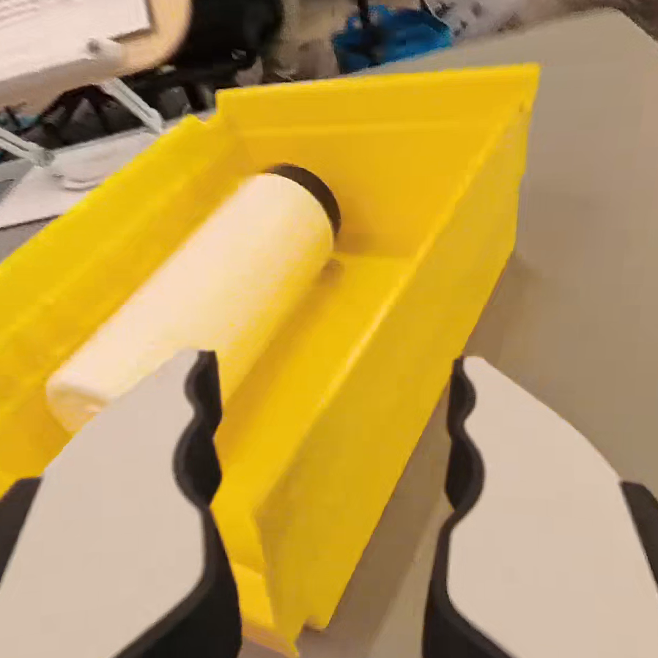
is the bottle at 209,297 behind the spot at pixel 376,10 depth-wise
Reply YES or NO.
NO
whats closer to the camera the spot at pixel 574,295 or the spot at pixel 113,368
the spot at pixel 113,368
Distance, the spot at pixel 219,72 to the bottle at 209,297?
1740 millimeters
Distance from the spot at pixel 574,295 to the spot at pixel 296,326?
162 millimeters
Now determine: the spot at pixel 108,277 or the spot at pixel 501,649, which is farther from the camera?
the spot at pixel 108,277
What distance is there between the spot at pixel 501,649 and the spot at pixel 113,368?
235 millimeters
